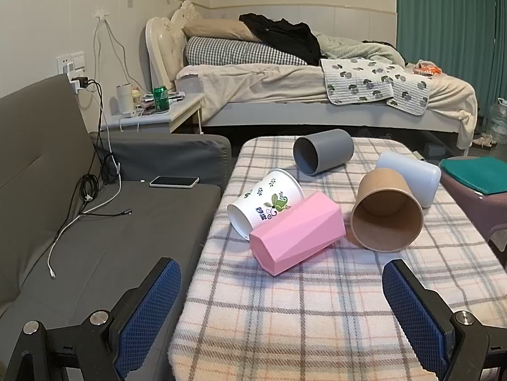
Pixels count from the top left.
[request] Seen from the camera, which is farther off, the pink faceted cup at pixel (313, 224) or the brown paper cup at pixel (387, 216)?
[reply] brown paper cup
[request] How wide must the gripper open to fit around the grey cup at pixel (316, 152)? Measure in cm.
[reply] 6.6
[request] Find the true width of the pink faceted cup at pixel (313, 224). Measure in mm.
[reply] 55
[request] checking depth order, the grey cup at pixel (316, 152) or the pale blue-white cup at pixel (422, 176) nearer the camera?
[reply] pale blue-white cup
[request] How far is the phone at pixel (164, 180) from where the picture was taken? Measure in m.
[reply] 0.863
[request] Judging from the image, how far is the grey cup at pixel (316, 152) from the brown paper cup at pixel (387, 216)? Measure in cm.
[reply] 18.3
